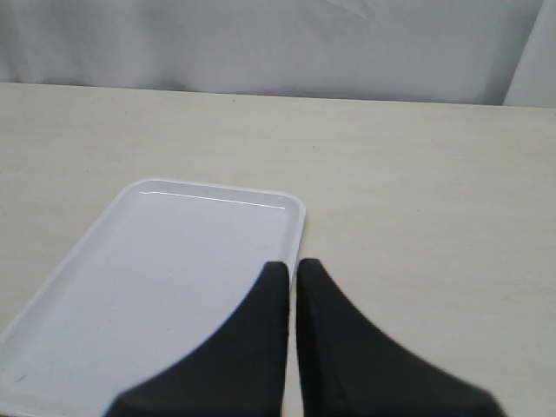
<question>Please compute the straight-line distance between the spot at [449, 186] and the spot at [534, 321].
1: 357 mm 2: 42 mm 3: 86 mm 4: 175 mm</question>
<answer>4</answer>
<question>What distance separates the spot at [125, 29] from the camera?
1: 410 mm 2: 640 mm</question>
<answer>2</answer>
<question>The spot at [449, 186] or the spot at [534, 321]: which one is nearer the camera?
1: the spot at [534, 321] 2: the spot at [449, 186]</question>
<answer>1</answer>
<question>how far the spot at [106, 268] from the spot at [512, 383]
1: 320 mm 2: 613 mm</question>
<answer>1</answer>
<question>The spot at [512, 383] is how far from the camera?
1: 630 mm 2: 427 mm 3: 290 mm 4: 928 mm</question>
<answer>3</answer>
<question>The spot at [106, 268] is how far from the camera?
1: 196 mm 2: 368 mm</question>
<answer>2</answer>
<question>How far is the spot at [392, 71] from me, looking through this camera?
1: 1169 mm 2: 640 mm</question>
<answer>2</answer>
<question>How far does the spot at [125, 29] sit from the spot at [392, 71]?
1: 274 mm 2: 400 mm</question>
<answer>2</answer>
